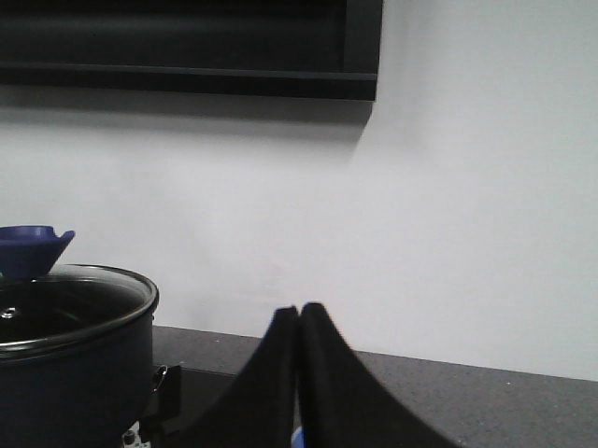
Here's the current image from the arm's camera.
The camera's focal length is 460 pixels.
The pot near (66, 372) lies at a distance from the surface at (463, 168) of about 17.9 inches.
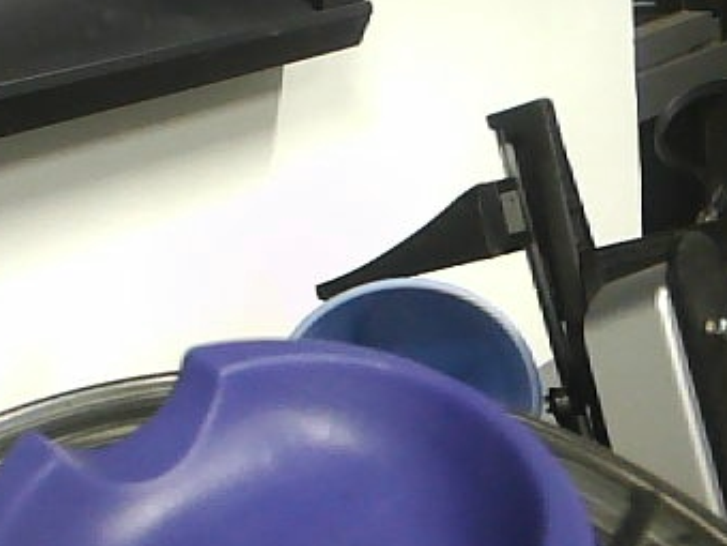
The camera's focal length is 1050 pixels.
The surface at (321, 418) lies at a distance from the pale blue cup near (428, 324) of about 8.9 inches.
